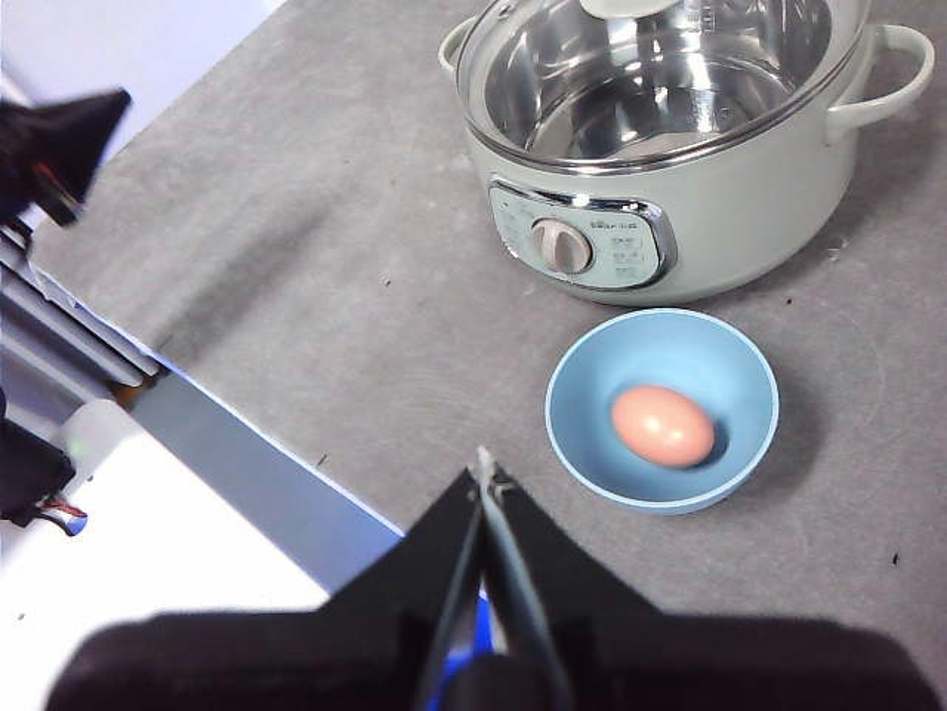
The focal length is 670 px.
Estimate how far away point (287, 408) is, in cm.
50.5
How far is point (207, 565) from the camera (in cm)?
47.8
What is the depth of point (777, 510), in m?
0.36
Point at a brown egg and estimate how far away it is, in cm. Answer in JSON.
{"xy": [665, 424], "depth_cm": 36.6}
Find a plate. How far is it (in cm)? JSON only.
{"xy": [592, 372], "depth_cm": 40.1}
